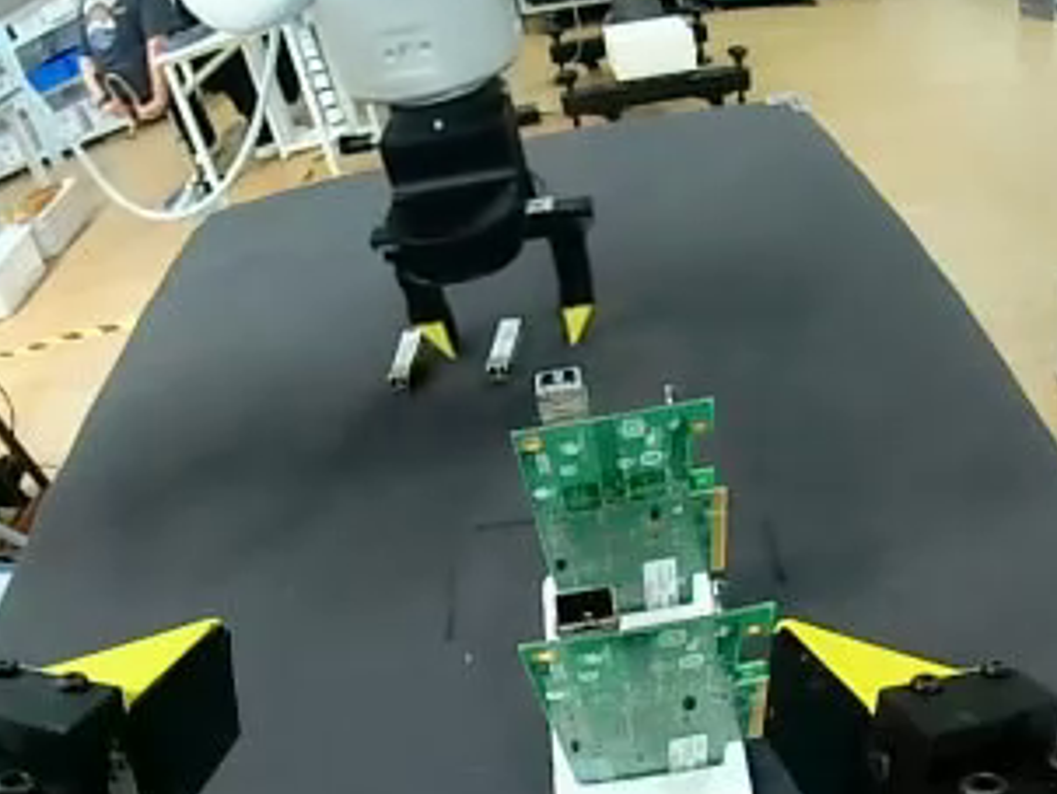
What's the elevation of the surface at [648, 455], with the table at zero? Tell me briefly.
Relative to the table, the height of the surface at [648, 455] is 12.9 cm.
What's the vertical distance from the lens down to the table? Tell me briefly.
The camera is 31.1 cm above the table.
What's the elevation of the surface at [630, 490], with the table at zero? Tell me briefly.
The surface at [630, 490] is 11.3 cm above the table.
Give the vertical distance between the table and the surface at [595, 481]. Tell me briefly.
Measured up from the table, the surface at [595, 481] is at 12.0 cm.
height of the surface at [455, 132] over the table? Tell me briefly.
The surface at [455, 132] is 17.2 cm above the table.
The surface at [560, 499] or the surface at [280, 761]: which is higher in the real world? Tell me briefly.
Of the surface at [560, 499] and the surface at [280, 761], the surface at [560, 499] is higher.
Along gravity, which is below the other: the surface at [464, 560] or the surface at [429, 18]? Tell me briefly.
Of the surface at [464, 560] and the surface at [429, 18], the surface at [464, 560] is lower.
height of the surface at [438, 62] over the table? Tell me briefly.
Relative to the table, the height of the surface at [438, 62] is 21.5 cm.
